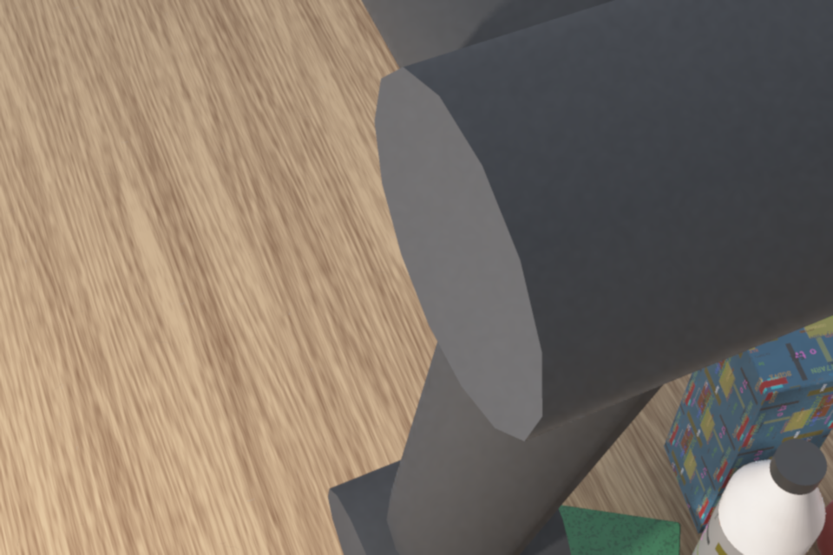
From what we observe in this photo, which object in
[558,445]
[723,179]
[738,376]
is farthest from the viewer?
[738,376]

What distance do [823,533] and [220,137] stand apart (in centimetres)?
60.7

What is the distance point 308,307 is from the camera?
1008 millimetres

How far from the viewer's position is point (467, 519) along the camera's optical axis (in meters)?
0.504

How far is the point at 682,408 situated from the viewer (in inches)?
34.70

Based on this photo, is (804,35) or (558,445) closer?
(804,35)

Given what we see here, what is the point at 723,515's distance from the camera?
2.528ft

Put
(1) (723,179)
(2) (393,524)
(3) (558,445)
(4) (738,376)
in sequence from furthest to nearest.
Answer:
(4) (738,376) → (2) (393,524) → (3) (558,445) → (1) (723,179)

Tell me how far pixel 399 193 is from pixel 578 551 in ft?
1.905

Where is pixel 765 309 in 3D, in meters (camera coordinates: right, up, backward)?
(0.082, -0.007, -0.289)

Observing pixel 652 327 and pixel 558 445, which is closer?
pixel 652 327

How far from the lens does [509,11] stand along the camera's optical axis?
1.046 feet

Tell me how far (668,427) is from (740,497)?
0.197m

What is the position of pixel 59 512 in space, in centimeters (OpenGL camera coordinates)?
(-26.1, -17.2, -90.2)

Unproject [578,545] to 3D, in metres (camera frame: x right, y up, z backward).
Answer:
(0.113, -0.187, -0.859)

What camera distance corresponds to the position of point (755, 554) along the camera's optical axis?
75.8cm

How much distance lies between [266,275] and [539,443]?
65.3 centimetres

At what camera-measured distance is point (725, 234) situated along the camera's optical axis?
27.2 centimetres

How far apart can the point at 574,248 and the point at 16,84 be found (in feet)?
3.245

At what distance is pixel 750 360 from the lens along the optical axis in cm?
74.6

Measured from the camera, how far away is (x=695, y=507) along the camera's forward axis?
89.3cm

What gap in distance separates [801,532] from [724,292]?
0.512 metres

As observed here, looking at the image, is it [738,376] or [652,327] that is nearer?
[652,327]
